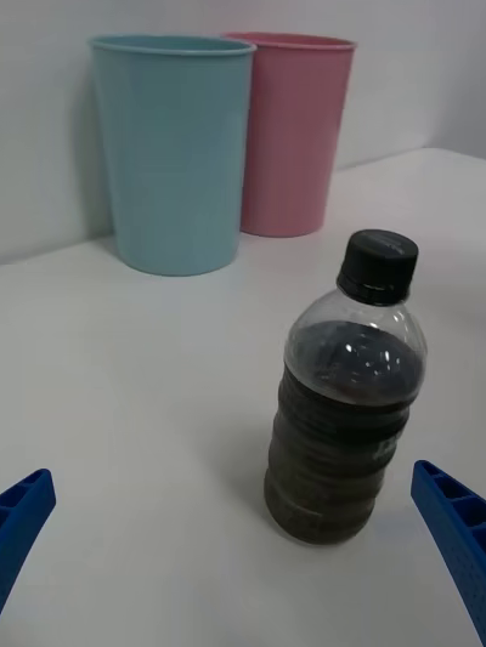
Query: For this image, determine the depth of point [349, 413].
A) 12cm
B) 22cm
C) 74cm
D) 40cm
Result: B
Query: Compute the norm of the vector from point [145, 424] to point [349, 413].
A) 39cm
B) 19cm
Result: B
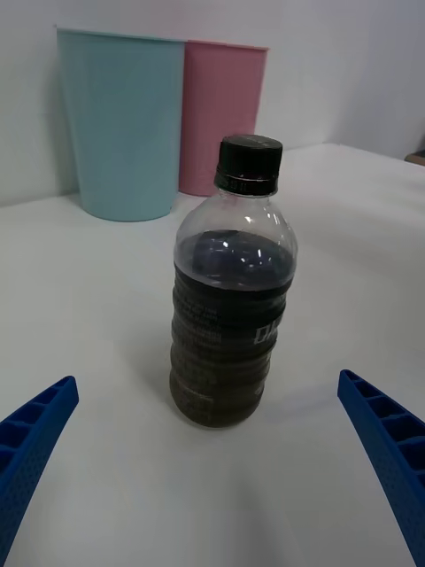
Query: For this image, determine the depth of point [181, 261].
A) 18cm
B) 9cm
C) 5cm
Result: A
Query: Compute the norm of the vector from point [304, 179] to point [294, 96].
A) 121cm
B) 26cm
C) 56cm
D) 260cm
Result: B
